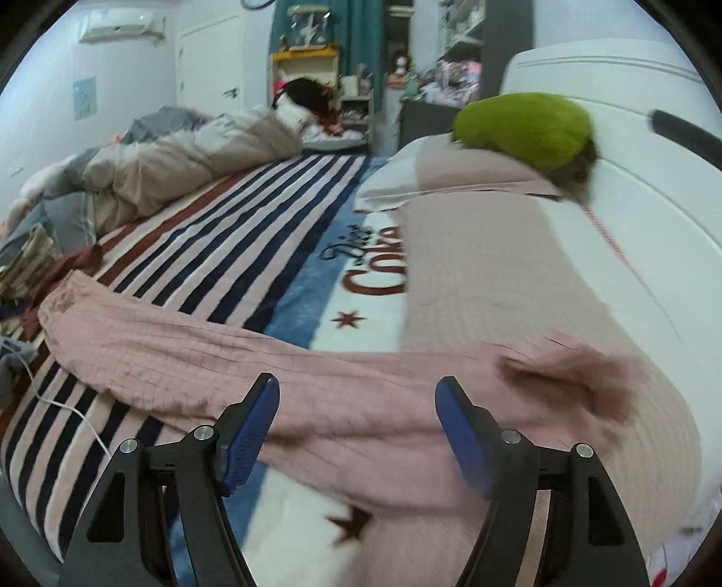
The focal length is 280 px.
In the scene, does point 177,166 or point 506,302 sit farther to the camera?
point 177,166

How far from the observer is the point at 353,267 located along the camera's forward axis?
17.61 inches

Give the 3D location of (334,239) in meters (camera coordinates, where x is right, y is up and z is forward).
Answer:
(-0.038, 0.127, 0.515)

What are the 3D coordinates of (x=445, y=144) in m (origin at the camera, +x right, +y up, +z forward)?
(0.268, 0.481, 0.689)

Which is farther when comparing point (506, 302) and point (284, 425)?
point (506, 302)

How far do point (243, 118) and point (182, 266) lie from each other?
2.340 feet

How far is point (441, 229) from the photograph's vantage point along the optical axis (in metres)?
0.399

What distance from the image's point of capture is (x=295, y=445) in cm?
21.5

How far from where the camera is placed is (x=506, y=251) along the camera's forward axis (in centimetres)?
33.6

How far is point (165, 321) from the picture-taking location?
12.10 inches

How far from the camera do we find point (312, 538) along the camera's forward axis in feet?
0.547

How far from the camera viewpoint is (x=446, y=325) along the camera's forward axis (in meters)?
0.271

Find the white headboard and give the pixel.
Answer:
(632, 149)

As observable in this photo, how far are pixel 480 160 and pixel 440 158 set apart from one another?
0.098 m

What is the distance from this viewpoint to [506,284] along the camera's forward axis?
11.56 inches

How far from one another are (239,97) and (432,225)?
121.71 inches

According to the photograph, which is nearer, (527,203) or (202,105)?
(527,203)

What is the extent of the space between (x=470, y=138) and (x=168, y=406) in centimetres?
76.3

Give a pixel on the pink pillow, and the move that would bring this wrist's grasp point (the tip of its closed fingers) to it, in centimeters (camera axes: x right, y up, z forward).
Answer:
[470,170], offset (24.3, 32.4, 36.8)
